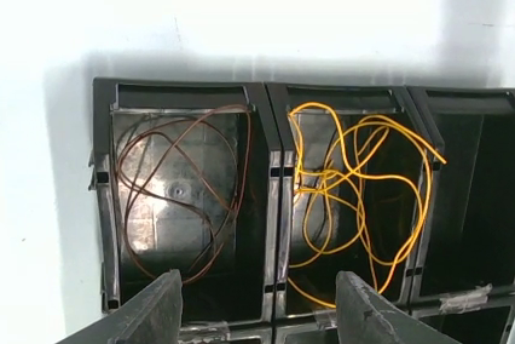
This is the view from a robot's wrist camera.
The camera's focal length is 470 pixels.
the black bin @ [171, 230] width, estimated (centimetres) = 12.0
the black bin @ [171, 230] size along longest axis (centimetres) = 17.4
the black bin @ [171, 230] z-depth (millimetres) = 396
